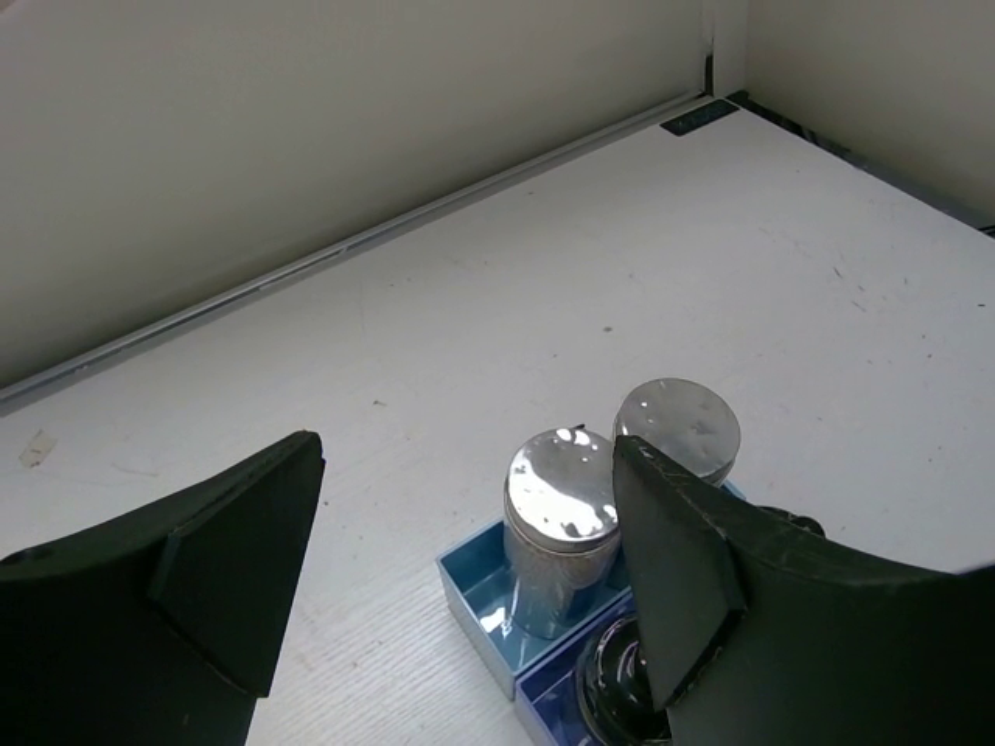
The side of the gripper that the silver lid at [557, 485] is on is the right.
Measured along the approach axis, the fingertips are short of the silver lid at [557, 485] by 5.3 centimetres.
